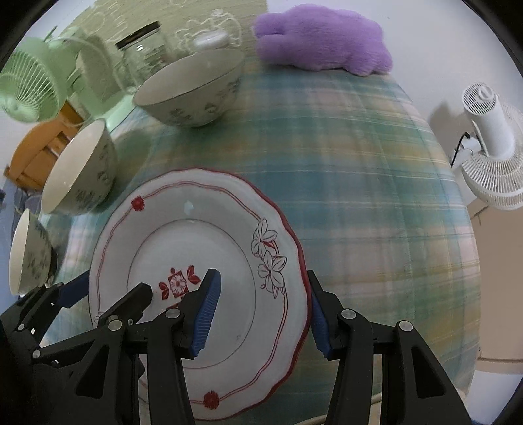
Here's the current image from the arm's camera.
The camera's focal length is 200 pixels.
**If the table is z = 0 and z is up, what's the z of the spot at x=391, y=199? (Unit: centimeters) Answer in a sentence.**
Measured up from the table, the spot at x=391, y=199 is at 0.0 centimetres.

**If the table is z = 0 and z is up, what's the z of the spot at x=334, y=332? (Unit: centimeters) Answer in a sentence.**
Relative to the table, the height of the spot at x=334, y=332 is 6.1 centimetres.

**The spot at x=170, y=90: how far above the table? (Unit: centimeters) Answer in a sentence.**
Relative to the table, the height of the spot at x=170, y=90 is 4.3 centimetres.

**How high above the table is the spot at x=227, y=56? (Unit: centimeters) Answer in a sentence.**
Measured up from the table, the spot at x=227, y=56 is at 6.3 centimetres.

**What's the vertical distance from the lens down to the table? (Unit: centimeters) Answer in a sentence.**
The camera is 14.1 centimetres above the table.

